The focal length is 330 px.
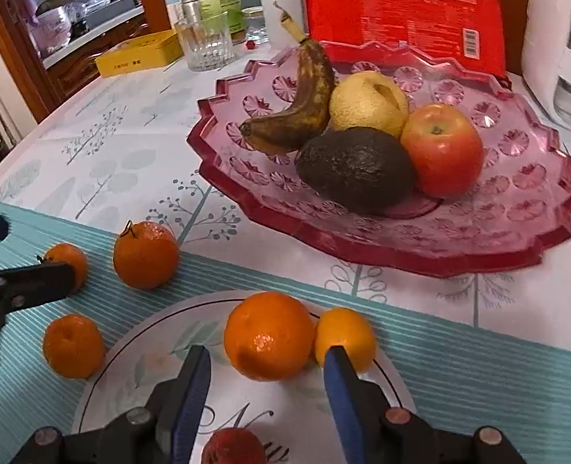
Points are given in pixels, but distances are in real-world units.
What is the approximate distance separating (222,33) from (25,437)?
0.535m

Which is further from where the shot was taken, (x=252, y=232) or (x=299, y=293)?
(x=252, y=232)

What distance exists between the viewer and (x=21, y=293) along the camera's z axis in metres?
0.099

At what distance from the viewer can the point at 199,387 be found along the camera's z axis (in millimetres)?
96

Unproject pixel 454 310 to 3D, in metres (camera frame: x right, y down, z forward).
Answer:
(0.105, 0.045, 0.177)

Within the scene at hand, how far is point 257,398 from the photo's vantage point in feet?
0.510

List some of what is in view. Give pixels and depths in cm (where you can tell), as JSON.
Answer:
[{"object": "yellow box", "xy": [139, 53], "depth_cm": 49.2}, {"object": "pink glass bowl", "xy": [504, 233]}, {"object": "large tangerine", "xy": [268, 335], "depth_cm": 14.1}, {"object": "red package", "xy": [403, 6], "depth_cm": 32.1}, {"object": "red fruit", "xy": [234, 461], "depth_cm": 11.2}]

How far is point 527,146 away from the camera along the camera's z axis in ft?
0.659

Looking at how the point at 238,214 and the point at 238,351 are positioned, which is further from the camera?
the point at 238,214

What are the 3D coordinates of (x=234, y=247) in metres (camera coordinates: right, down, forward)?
(-0.035, 0.010, 0.223)

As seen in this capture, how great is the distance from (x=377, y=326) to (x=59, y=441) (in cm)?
16.6

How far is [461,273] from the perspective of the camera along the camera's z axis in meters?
0.117

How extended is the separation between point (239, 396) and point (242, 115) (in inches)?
7.93

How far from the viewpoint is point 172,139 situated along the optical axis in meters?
0.324

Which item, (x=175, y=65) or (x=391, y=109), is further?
(x=175, y=65)

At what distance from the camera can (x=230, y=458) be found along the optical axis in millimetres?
113

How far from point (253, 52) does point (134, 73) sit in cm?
23.3

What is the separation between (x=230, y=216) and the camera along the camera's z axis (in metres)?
0.241
